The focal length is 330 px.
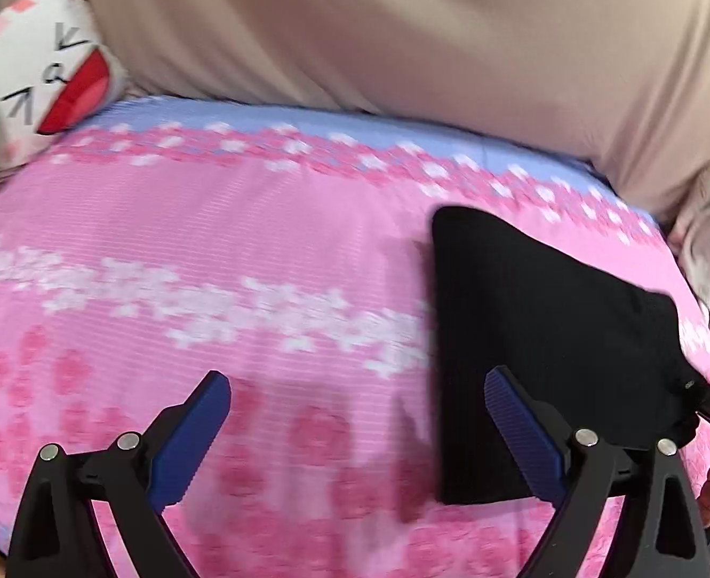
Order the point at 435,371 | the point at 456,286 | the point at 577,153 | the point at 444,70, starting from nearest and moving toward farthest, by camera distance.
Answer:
1. the point at 435,371
2. the point at 456,286
3. the point at 444,70
4. the point at 577,153

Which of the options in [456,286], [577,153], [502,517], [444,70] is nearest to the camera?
[502,517]

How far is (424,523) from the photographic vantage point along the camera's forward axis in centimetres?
15.4

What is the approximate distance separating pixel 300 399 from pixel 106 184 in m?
0.35

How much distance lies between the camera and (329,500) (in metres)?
0.16

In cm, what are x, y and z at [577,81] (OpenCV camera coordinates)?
(33.2, -30.3, 32.7)

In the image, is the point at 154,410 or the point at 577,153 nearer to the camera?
the point at 154,410

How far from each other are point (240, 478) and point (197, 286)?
149 mm

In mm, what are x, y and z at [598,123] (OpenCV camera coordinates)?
(418, -278, 391)

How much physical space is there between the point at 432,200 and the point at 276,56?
0.32 meters

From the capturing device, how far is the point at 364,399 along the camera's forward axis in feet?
0.67

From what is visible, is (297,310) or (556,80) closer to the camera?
(297,310)

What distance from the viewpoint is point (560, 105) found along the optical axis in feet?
1.22

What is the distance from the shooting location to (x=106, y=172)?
31.5cm

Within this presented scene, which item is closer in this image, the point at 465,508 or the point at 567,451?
the point at 567,451

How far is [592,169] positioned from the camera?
512 millimetres

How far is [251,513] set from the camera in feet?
0.47

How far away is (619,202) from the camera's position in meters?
0.49

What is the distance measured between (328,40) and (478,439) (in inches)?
18.46

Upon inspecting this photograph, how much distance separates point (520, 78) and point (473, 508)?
0.49 meters

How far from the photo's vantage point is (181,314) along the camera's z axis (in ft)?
0.71

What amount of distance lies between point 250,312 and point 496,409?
181 millimetres

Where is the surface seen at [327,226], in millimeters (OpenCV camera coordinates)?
(-26, -59, 305)
